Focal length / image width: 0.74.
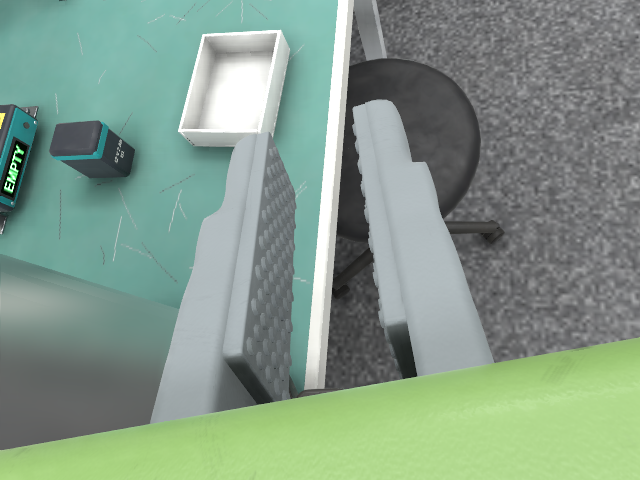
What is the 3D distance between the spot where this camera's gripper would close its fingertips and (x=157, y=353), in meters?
0.176

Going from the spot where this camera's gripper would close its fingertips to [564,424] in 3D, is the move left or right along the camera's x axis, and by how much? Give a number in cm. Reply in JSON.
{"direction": "right", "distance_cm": 2.0}

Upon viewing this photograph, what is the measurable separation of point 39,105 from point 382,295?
0.725 metres

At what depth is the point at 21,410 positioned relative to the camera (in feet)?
0.525

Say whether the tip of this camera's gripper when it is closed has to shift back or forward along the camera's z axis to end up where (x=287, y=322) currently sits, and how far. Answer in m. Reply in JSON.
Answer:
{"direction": "back", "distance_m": 0.042}

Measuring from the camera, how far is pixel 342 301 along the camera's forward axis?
1.290m

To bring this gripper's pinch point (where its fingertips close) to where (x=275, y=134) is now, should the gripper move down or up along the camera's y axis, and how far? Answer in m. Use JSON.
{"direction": "up", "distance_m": 0.086}

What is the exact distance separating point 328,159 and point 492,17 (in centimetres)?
119.2

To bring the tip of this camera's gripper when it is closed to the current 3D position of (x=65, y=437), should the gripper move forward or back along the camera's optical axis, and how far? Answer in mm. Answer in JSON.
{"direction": "forward", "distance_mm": 31}

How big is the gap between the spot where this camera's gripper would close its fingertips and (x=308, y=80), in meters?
0.439

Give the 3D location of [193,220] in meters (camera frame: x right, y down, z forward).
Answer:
(-0.141, -0.022, 0.537)

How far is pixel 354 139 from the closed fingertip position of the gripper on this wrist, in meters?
0.663

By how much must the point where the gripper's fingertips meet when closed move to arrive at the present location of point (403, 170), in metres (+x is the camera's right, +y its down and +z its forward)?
(0.016, 0.020, -0.048)

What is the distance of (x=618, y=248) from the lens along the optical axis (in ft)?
3.798

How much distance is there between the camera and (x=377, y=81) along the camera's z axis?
2.661ft

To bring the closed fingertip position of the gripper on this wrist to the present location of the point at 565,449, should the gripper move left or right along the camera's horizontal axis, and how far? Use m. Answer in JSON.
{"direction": "right", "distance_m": 0.020}

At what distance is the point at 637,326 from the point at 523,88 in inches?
26.92

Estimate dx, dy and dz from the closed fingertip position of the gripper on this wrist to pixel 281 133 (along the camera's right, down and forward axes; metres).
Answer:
(-0.044, -0.087, 0.400)

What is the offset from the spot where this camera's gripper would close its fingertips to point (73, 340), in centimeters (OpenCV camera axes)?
(-10.5, 7.6, 6.1)

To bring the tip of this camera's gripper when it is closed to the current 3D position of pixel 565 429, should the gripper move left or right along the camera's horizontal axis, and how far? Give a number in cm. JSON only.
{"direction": "right", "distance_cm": 2.0}
